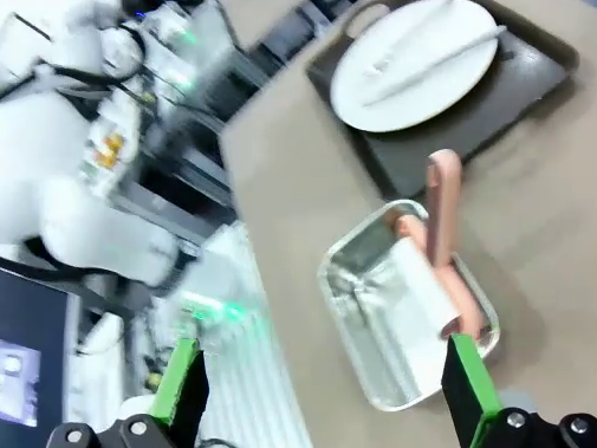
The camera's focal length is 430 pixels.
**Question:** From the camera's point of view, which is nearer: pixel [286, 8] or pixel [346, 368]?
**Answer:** pixel [346, 368]

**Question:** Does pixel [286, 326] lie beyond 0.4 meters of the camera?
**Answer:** yes

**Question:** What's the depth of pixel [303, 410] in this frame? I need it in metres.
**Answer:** around 0.443 meters

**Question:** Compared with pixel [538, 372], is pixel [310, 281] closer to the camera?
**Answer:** no

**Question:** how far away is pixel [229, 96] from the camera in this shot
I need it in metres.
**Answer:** around 1.743 meters

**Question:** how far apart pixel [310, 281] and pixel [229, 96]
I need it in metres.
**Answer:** around 1.397 meters

